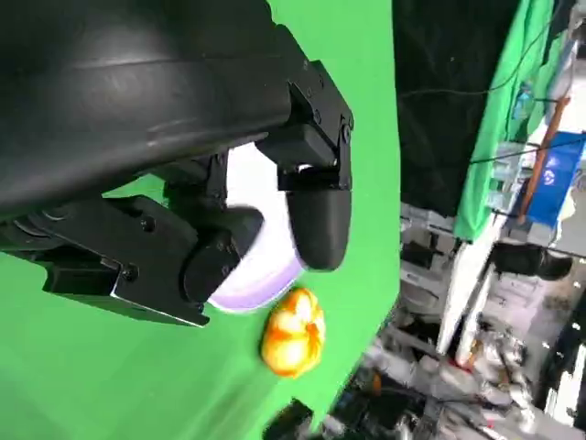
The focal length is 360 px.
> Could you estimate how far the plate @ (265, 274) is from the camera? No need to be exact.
approximately 39 centimeters
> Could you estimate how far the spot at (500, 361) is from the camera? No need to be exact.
approximately 258 centimeters
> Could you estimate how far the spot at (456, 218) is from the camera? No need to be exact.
approximately 103 centimeters
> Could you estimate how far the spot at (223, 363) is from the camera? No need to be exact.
approximately 38 centimeters
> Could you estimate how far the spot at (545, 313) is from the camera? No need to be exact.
approximately 419 centimeters
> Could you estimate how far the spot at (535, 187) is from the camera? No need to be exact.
approximately 100 centimeters
